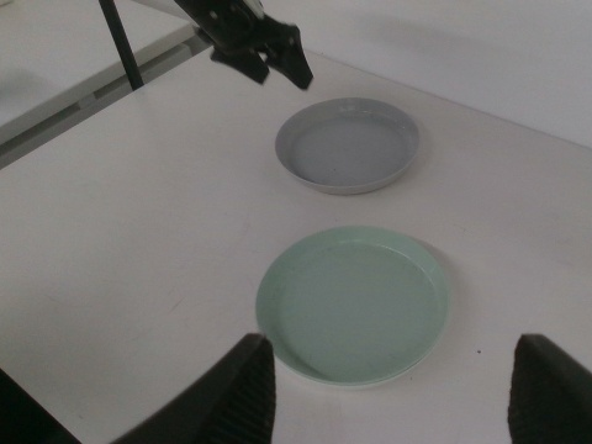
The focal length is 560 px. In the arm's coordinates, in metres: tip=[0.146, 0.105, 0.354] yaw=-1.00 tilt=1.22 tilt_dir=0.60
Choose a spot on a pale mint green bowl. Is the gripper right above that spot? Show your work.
Pale mint green bowl: pixel (354, 302)
Going straight down, the gripper lands: below the picture
Gap right in the picture: about -0.037 m
Gap up in the picture: about 0.295 m
Picture right, in the arm's axes = (cos(yaw), sin(yaw)) = (cos(-1.00), sin(-1.00)) = (0.540, -0.841)
Picture up, in the arm's axes = (-sin(yaw), cos(yaw)) = (0.841, 0.540)
Move = gap right * picture right + gap up * picture up = -0.037 * (0.540, -0.841) + 0.295 * (0.841, 0.540) = (0.228, 0.190) m
Goal = tip + move = (0.146, 0.105) + (0.228, 0.190) = (0.374, 0.295) m
Distance to move = sqrt(0.228^2 + 0.190^2) = 0.297 m
Lined up (within 0.02 m)? 0.297 >= 0.02, so no
